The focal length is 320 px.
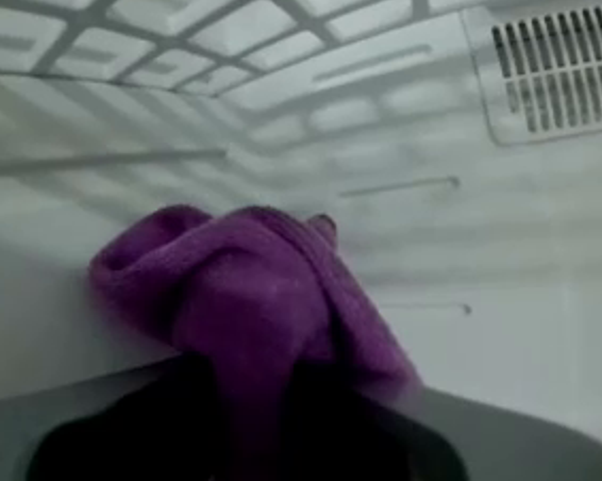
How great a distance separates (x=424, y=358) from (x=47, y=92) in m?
0.197

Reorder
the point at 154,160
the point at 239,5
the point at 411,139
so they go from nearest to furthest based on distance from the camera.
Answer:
the point at 239,5 → the point at 154,160 → the point at 411,139

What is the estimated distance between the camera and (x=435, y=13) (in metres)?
0.098

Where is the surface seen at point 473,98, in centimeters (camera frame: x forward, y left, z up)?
(12.4, -7.5, 5.8)

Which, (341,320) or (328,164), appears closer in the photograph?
(341,320)

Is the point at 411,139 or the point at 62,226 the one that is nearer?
the point at 62,226

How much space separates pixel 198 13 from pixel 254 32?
0.092 ft

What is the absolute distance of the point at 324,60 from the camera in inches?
5.64

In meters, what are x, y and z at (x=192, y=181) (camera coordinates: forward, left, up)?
(0.134, 0.048, 0.026)

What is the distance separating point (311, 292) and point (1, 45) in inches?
4.72

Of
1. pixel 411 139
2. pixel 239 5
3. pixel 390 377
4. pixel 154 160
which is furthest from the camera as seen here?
pixel 411 139

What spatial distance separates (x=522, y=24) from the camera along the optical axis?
0.106m

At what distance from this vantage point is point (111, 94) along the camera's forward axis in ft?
0.314

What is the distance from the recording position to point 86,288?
0.089m

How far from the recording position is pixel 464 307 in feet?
0.484

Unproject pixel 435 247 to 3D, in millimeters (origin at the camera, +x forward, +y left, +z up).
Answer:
(147, -62, -4)

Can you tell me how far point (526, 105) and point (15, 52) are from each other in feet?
0.612

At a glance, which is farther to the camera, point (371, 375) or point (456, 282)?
point (456, 282)

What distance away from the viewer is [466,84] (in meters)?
0.123

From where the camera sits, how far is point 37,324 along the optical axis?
0.074 meters

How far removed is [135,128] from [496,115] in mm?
148

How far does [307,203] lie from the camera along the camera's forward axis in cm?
16.6
